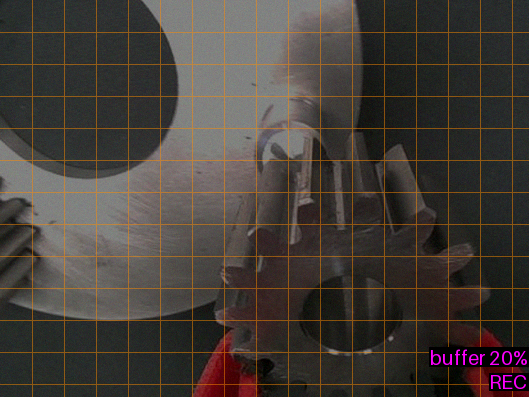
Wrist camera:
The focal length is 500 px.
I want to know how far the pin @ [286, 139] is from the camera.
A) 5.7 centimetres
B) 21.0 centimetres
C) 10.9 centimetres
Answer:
C
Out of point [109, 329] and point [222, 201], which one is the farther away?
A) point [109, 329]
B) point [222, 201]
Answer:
A
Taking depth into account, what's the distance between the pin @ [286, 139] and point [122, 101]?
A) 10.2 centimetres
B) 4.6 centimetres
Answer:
B
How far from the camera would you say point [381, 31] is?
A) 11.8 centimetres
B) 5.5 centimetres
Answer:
A
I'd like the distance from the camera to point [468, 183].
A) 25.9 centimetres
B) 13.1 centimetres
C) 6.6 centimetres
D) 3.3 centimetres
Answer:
B
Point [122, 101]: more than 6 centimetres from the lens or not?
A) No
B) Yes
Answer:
B
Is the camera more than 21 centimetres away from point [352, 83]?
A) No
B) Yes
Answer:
A
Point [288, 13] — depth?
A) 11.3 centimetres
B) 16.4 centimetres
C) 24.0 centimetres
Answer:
A
